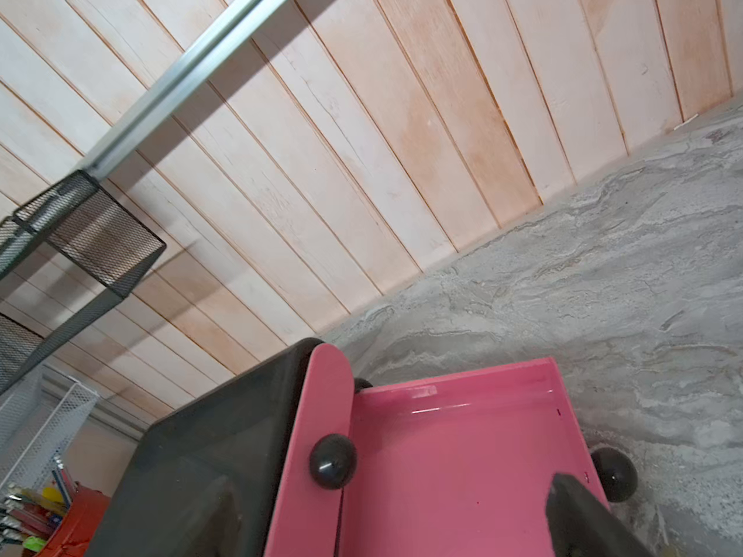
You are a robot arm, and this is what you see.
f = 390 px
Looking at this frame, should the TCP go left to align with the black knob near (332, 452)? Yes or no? yes
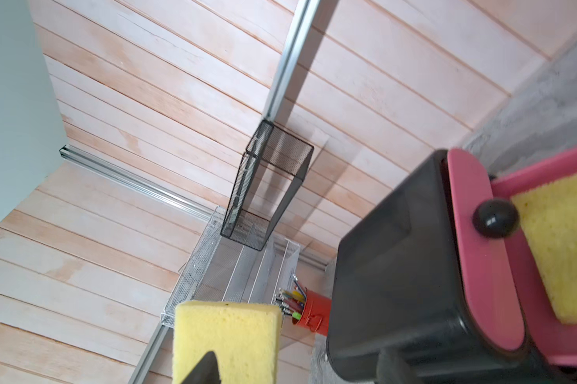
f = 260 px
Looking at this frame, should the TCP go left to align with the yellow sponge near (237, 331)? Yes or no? yes
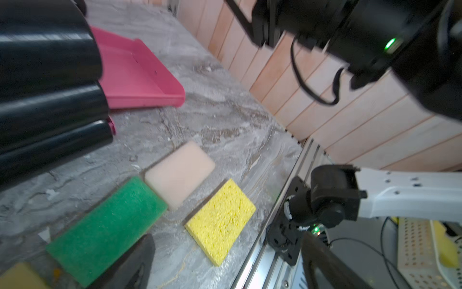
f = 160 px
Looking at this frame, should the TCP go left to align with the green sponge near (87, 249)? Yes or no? yes
